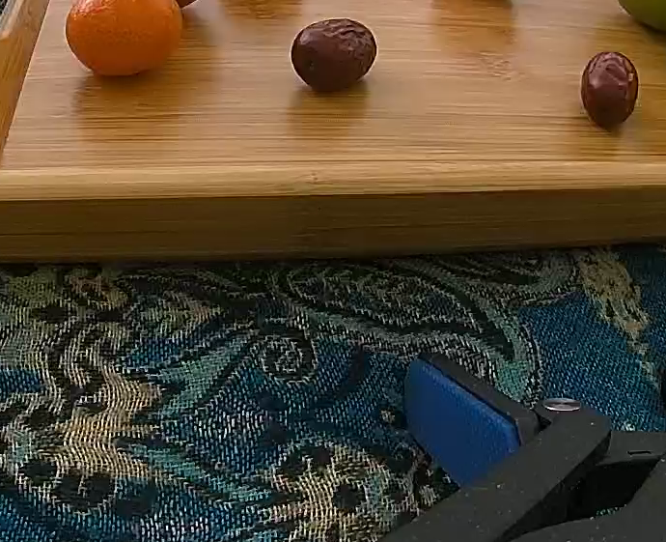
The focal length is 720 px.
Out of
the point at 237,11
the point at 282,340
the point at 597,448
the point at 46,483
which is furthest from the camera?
the point at 237,11

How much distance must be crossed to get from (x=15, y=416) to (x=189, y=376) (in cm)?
3.7

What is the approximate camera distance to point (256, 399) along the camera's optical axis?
0.479 ft

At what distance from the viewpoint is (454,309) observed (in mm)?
172

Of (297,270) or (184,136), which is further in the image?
(184,136)

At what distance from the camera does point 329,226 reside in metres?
0.166

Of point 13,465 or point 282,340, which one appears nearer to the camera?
point 13,465

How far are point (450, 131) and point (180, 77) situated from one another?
0.280ft

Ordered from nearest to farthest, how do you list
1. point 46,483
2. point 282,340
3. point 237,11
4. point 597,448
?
point 597,448 < point 46,483 < point 282,340 < point 237,11

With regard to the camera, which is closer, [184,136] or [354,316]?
[354,316]

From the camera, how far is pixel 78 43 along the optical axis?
0.194m

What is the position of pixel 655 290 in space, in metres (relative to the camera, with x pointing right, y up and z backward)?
(0.091, -0.007, -0.187)

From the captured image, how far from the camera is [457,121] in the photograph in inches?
8.60

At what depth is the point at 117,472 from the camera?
0.129 metres

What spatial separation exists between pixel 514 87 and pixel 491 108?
1.9 centimetres

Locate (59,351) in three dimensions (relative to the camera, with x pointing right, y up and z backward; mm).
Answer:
(-58, -18, -146)

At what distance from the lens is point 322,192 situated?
0.520 ft

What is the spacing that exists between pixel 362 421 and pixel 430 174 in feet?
0.190

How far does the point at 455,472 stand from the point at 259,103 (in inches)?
5.23

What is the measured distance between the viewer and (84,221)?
0.152m

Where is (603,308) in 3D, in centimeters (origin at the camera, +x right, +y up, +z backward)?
(7.1, -1.1, -18.0)

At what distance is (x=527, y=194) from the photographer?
170 mm

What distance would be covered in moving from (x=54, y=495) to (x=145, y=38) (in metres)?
0.134
